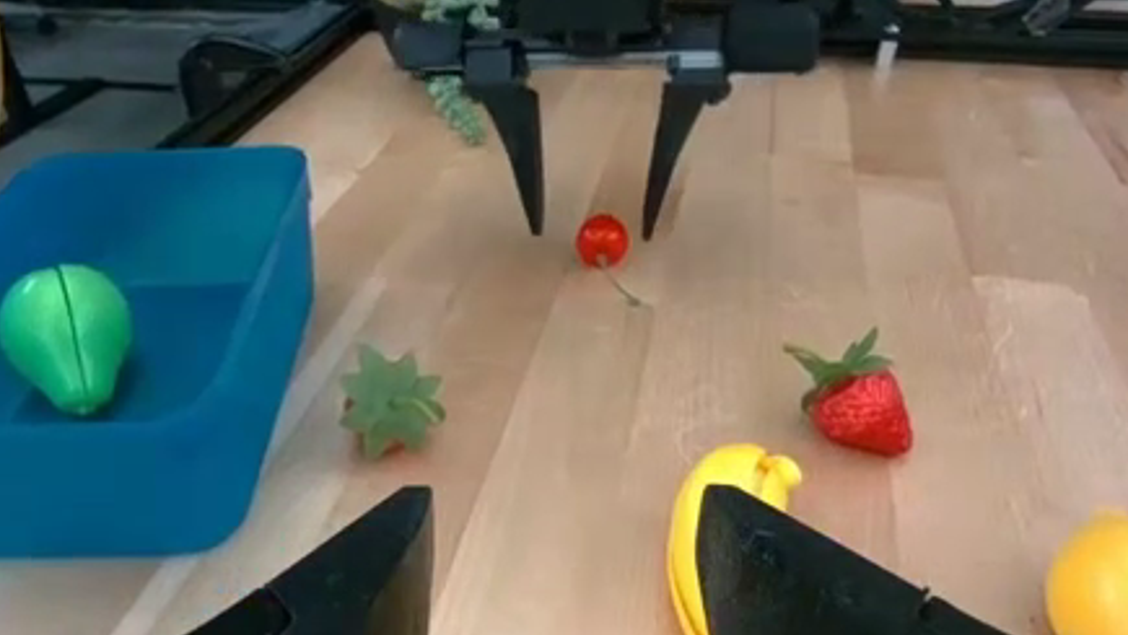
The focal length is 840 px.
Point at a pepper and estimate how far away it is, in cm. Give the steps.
Position in the image: (63, 330)
Edges: (16, 282), (117, 375)
Size in the image = √((117 - 16)² + (375 - 282)²) = 137 px
Actual size ≈ 5.0 cm
Depth = focal length × actual size / size in the image = 840 × 5.0 / 137 = 30.7 cm
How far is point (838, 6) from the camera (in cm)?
62.5
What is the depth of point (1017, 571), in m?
0.262
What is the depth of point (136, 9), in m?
3.513
